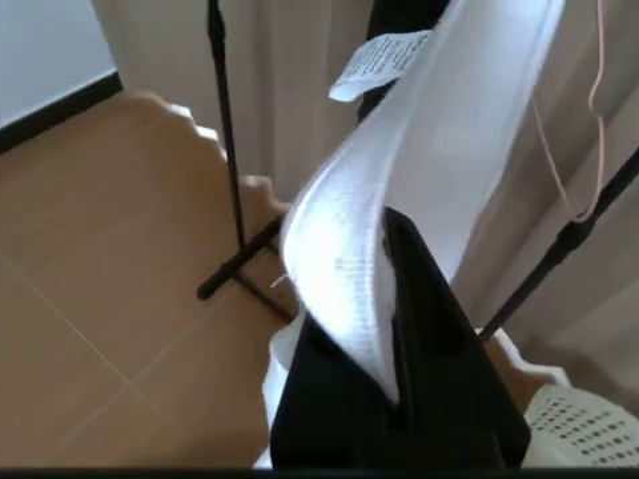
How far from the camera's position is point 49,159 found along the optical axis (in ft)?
5.629

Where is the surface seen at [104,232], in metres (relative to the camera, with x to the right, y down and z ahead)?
(-0.748, -0.025, 1.546)

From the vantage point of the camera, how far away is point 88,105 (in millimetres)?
1862

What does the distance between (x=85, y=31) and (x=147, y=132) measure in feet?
1.396

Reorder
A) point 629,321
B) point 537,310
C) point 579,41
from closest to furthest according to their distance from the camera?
point 579,41 < point 629,321 < point 537,310

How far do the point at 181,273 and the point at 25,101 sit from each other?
95.5 centimetres

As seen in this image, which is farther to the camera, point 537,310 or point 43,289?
point 43,289

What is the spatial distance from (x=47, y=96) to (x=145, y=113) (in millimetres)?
362

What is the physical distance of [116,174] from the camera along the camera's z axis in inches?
66.87

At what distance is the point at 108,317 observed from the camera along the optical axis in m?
1.372

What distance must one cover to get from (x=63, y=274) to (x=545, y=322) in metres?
1.506

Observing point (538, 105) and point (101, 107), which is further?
point (101, 107)

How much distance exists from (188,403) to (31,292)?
2.082 ft

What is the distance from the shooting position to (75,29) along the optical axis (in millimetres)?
1674

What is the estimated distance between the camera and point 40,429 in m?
1.175

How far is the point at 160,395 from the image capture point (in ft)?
4.094

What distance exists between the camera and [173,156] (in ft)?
5.827

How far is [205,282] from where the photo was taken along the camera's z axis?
143.1 cm

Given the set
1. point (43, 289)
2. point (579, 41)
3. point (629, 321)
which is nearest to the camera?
point (579, 41)

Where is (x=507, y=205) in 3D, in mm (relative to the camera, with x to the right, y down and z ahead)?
(447, -80, 998)

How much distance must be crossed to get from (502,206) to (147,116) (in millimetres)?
1540

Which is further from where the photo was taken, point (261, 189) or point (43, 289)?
point (261, 189)

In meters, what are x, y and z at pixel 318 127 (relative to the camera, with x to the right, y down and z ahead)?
(0.002, -0.321, 1.241)
